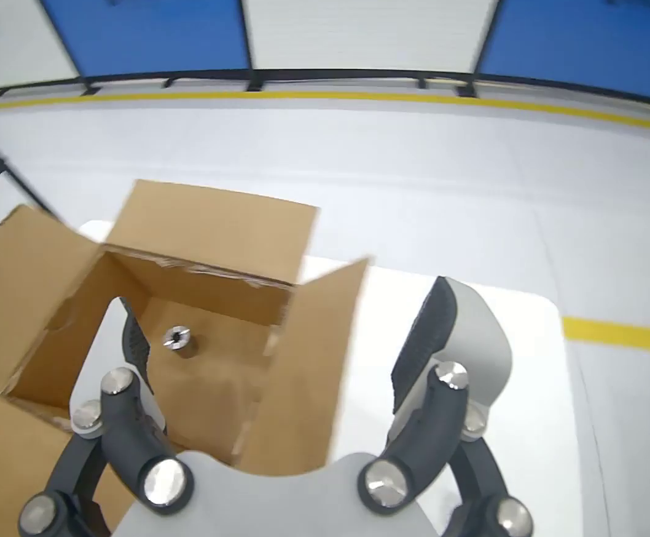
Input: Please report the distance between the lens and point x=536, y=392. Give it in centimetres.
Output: 45.6 cm
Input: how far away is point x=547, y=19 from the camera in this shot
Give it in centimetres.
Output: 168.2 cm
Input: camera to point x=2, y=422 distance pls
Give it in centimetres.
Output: 26.4 cm
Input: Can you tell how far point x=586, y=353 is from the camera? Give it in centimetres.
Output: 107.2 cm
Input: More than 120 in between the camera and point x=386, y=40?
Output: No
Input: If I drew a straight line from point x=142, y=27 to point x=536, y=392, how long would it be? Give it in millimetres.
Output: 2846 mm
